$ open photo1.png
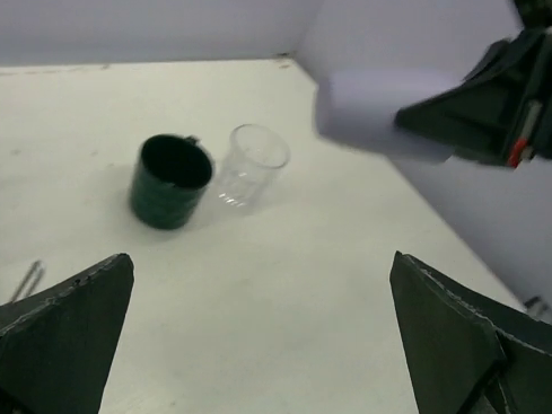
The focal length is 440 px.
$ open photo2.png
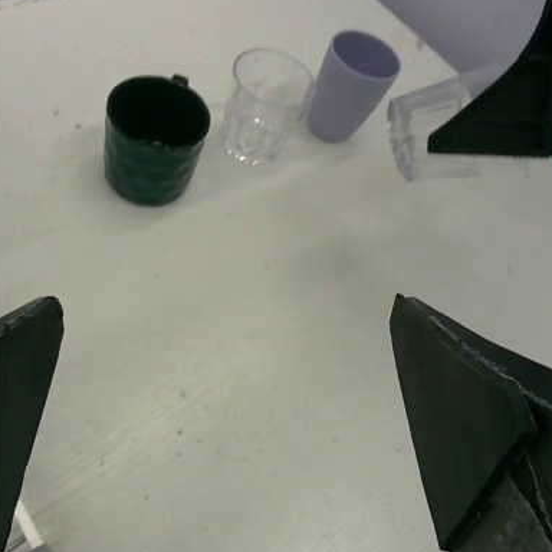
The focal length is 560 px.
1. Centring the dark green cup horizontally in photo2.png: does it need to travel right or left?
right
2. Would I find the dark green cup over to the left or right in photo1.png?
left
